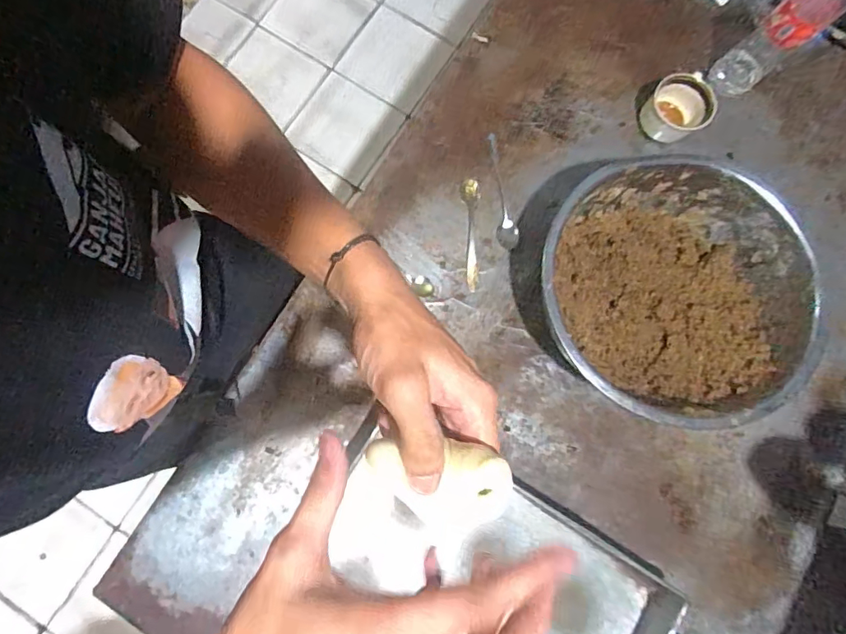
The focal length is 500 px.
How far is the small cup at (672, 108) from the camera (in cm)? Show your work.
Opposite edges: (639, 108), (717, 108)
Physical span ≈ 12.1 cm
Span in the image = 717 − 639 = 78 px
Depth = focal length × physical span / span in the image = 500 × 12.1 / 78 = 77.6 cm
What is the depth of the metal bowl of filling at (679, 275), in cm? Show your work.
Opposite edges: (541, 295), (822, 295)
Physical span ≈ 38.6 cm
Span in the image = 822 − 541 = 281 px
Depth = focal length × physical span / span in the image = 500 × 38.6 / 281 = 68.7 cm
